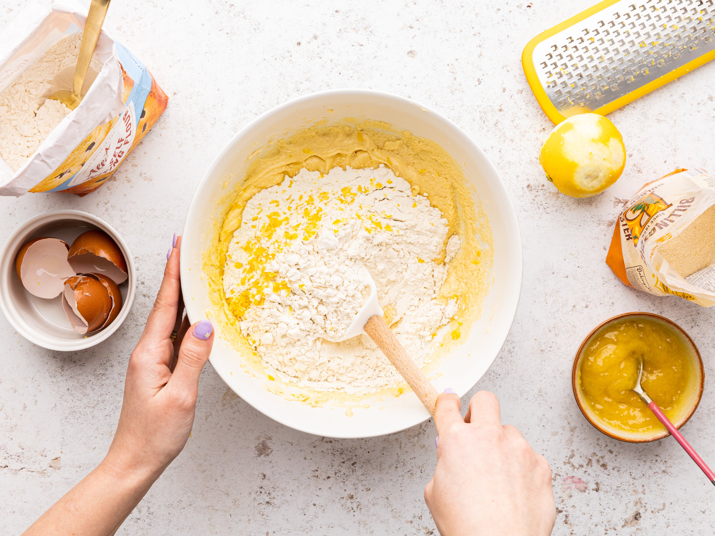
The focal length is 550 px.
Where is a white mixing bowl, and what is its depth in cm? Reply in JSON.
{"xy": [452, 364], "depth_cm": 41.3}
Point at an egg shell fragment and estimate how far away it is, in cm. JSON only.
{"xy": [44, 266], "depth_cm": 41.7}
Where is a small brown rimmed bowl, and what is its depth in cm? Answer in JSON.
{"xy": [687, 406], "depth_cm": 43.7}
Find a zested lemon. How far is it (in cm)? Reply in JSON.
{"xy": [583, 155], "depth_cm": 41.4}
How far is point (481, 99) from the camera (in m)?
0.451
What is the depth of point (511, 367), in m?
0.454
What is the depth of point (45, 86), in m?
0.377
